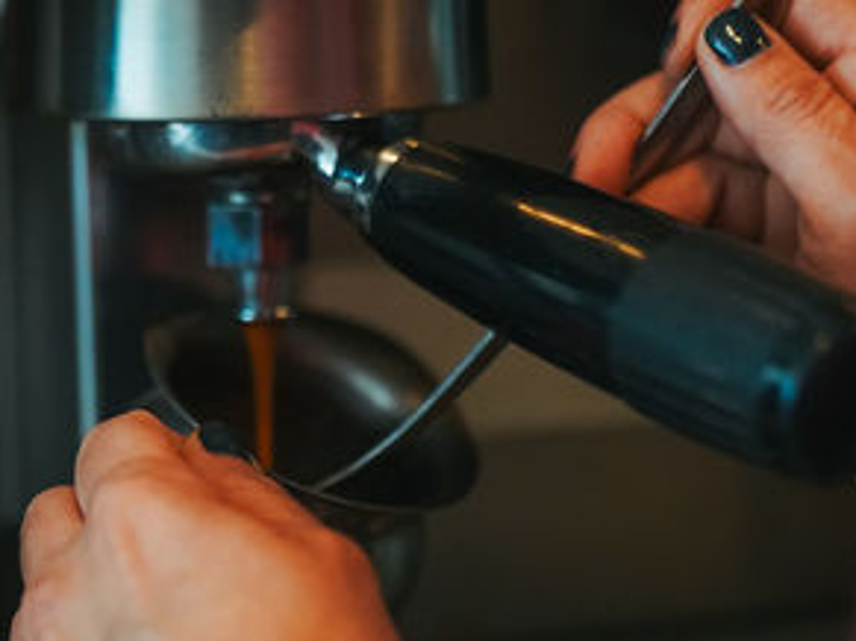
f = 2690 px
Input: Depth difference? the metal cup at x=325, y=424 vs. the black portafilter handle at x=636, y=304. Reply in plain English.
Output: Subtracting the depth of the black portafilter handle at x=636, y=304 from that of the metal cup at x=325, y=424 gives 14.6 cm.
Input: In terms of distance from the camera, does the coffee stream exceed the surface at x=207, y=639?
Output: Yes.
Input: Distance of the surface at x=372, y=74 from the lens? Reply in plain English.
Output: The surface at x=372, y=74 sits 56.3 cm from the camera.
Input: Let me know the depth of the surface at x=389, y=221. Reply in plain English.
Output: The surface at x=389, y=221 sits 53.5 cm from the camera.
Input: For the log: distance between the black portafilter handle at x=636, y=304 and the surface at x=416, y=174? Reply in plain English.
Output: The real-world distance between the black portafilter handle at x=636, y=304 and the surface at x=416, y=174 is approximately 6.6 cm.
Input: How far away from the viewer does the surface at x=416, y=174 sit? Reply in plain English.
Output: The surface at x=416, y=174 sits 53.0 cm from the camera.
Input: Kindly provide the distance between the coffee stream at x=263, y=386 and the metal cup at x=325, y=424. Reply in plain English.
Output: Going straight from the coffee stream at x=263, y=386 to the metal cup at x=325, y=424 covers 1.9 cm.
